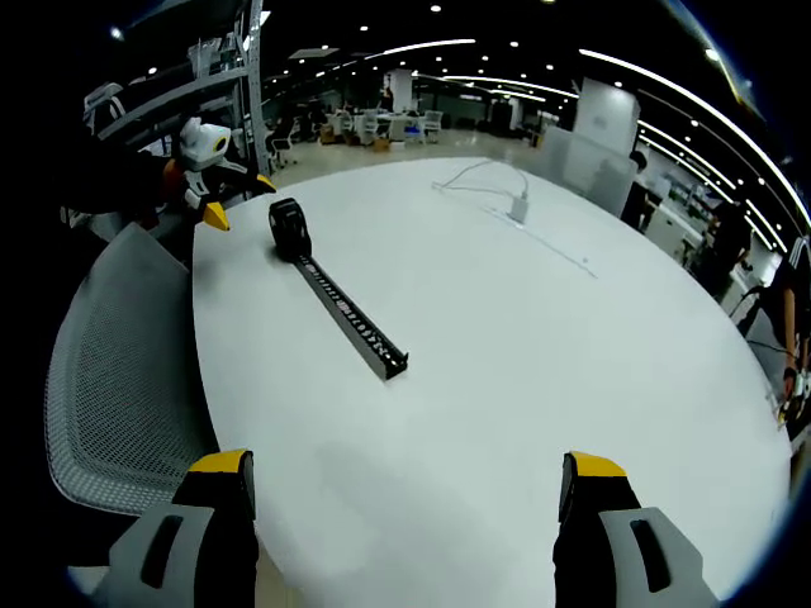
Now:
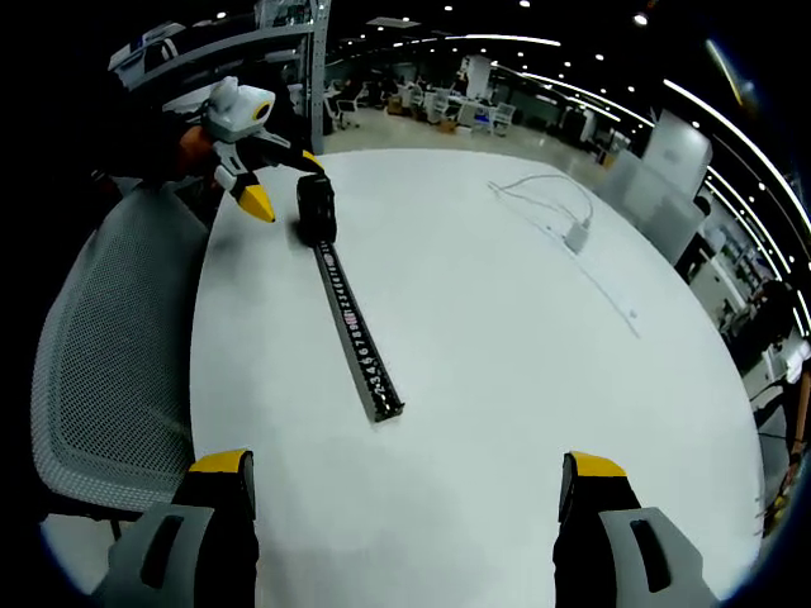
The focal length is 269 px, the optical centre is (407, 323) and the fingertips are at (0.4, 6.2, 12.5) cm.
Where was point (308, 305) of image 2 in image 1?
[301, 312]
